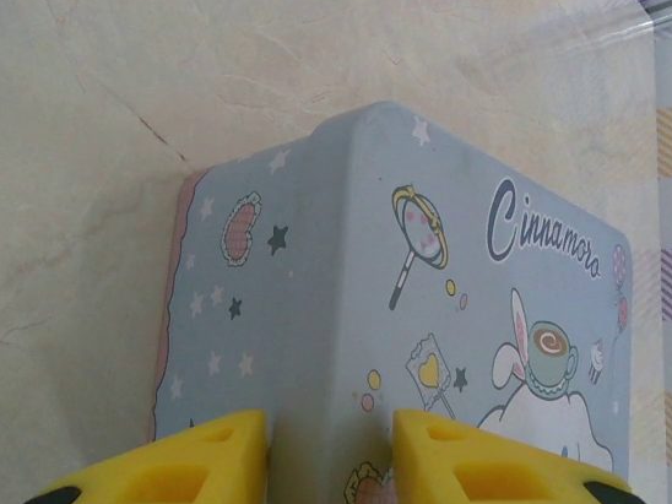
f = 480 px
Pixel 607,386 appears at a camera distance of 17.3cm.
Pixel 568,332 appears at a camera distance of 15.1cm.
Pixel 33,175 appears at a camera distance of 11.6cm.
Pixel 23,476 appears at a camera distance of 11.3cm.
Pixel 525,366 appears at a camera distance of 13.0cm.
